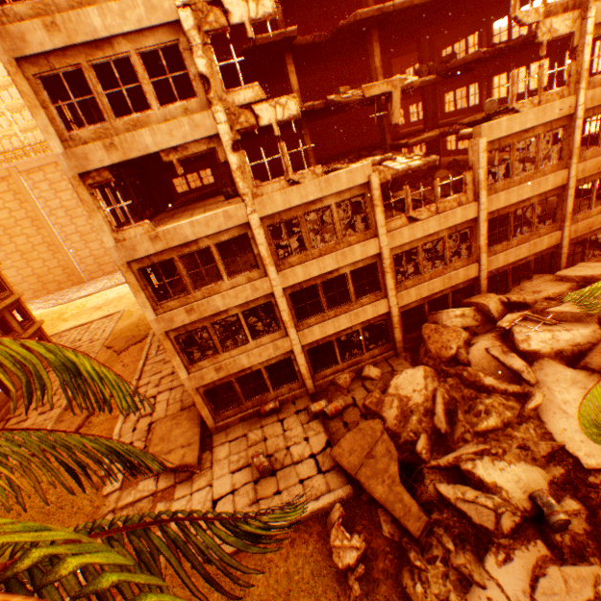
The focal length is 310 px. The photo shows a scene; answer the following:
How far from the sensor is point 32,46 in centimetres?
835

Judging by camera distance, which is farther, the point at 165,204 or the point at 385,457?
the point at 165,204

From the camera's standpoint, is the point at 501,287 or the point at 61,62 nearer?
the point at 61,62

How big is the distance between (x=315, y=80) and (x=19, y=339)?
27157mm

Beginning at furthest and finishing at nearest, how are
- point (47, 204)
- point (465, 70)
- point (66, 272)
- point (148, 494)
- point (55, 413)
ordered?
1. point (66, 272)
2. point (47, 204)
3. point (55, 413)
4. point (465, 70)
5. point (148, 494)

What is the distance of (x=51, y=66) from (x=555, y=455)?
1923cm

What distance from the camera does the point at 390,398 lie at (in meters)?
12.9

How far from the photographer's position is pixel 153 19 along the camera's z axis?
8829 millimetres

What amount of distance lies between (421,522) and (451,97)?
6947 centimetres

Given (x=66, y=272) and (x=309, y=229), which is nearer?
(x=309, y=229)

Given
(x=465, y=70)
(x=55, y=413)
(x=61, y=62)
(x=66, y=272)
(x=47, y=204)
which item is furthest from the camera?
(x=66, y=272)

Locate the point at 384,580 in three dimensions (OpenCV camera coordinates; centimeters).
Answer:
(238, 797, 871)

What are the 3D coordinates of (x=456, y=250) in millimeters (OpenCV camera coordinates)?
(8706, -2790, 17296)

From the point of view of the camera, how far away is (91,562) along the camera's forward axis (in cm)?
123

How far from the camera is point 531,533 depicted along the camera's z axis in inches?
328

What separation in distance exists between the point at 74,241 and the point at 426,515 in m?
58.6

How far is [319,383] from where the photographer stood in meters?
15.2

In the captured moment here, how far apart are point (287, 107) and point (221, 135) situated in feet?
8.28

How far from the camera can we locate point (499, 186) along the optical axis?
14.1 metres

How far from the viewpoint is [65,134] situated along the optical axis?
30.6ft

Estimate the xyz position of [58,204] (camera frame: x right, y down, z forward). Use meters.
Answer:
(-36.87, -14.62, 46.64)

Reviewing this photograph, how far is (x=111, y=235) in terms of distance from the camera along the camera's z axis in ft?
34.4

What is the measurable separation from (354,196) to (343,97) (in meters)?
5.90
